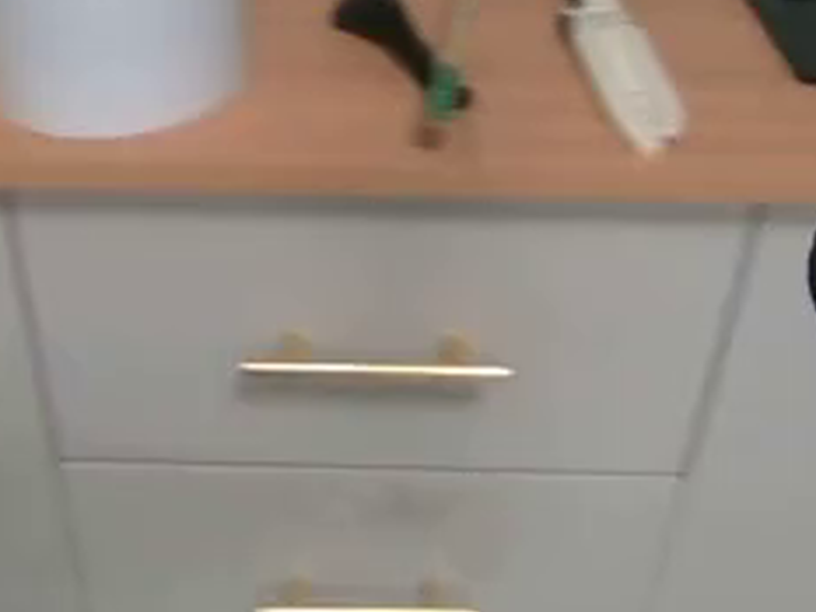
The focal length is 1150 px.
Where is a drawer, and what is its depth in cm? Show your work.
Location: (572, 292)
Edge pixels: (41, 326), (713, 342)
Size in pixels = √((713 - 41)² + (342 - 326)²) = 672 px
True size ≈ 36.1 cm
Depth = focal length · true size / size in pixels = 1150 · 36.1 / 672 = 61.8 cm
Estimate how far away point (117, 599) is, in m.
0.765
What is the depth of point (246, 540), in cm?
72.2
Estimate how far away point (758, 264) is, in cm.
58.2
